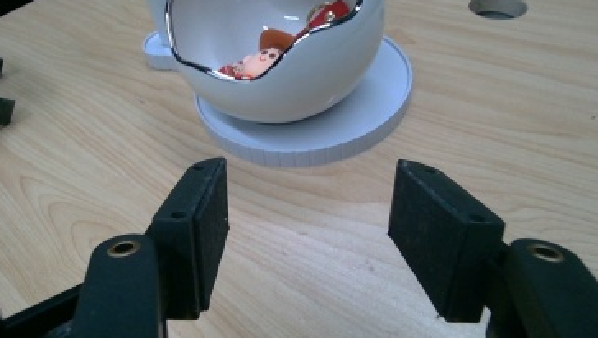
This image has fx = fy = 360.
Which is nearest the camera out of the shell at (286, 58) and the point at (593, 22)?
The shell at (286, 58) is nearer.
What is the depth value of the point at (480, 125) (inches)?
Around 9.7 in.
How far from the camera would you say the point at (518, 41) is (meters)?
I'd estimate 0.307 m.
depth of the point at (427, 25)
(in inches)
About 13.2 in.
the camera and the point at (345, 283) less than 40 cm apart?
yes
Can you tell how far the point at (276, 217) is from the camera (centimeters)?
21.3 cm or so.
